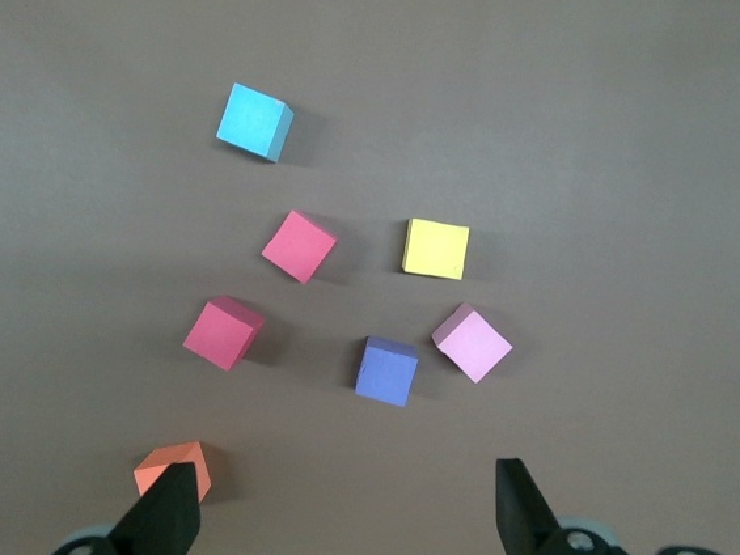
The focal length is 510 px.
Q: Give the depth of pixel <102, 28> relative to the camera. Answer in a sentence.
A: In this image, the depth of pixel <102, 28> is roughly 59.1 cm.
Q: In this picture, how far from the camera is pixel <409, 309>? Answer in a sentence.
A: From where the picture was taken, pixel <409, 309> is about 62.1 cm away.
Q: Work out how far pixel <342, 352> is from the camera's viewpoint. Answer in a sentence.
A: Pixel <342, 352> lies at roughly 62.8 cm from the camera.
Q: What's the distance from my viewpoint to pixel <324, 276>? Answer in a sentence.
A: In camera coordinates, pixel <324, 276> has a depth of 61.9 cm.
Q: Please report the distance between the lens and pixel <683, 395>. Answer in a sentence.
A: The distance from the camera to pixel <683, 395> comes out to 62.5 cm.
